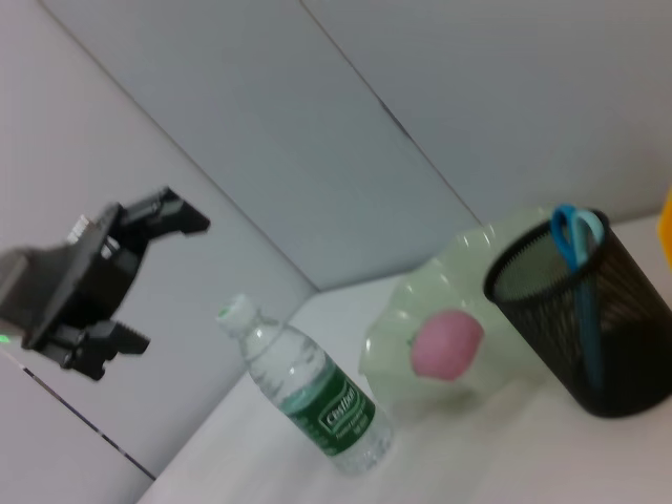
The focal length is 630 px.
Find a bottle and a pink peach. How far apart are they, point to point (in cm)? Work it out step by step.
Bottle: at (316, 403), depth ≈ 50.2 cm
Pink peach: at (446, 344), depth ≈ 49.2 cm
Gap in the image plane ≈ 11.2 cm
Depth gap = 50.2 - 49.2 = 1.0 cm
Distance = sqrt(gap in the image plane^2 + depth gap^2) = sqrt(11.2^2 + 1.0^2) = 11.2 cm
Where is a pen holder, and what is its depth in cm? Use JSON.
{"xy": [588, 327], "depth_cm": 36.0}
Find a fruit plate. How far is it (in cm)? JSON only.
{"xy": [494, 242], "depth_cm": 59.2}
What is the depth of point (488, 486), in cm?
41.5
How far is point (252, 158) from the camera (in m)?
0.856
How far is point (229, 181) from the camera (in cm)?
94.1
